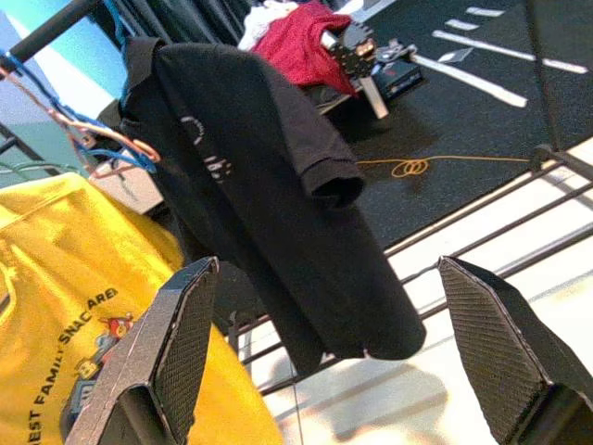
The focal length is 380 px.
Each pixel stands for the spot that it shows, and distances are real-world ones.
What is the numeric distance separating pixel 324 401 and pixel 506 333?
3.244ft

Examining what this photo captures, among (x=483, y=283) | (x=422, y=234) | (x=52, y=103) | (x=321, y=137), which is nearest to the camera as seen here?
(x=483, y=283)

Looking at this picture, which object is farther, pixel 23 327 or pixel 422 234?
pixel 422 234

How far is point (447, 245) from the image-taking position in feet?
3.551

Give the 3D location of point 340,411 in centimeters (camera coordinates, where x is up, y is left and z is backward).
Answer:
(-47.0, -11.2, -92.6)

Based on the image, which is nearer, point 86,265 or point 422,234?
point 86,265

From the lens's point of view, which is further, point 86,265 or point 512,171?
point 512,171

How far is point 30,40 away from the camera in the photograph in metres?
0.428

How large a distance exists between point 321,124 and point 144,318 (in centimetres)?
30.3

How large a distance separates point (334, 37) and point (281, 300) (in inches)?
45.50

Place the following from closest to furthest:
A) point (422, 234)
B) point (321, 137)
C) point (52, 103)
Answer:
point (321, 137)
point (52, 103)
point (422, 234)

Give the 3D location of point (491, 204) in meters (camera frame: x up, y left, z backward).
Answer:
(0.042, -0.573, -1.099)

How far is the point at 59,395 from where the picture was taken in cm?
39.0

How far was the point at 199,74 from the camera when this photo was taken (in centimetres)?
39.9

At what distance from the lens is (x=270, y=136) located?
0.409 metres

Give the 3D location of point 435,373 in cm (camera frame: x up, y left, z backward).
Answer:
(-35.1, -32.0, -86.1)

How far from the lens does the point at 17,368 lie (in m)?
0.363

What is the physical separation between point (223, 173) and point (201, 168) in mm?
35

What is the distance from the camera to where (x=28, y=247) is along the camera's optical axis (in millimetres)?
394

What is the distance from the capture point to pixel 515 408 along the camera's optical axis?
0.252 feet

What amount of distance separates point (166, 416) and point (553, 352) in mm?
76

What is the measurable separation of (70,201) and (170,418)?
43.0 cm

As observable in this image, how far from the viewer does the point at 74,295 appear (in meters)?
0.413
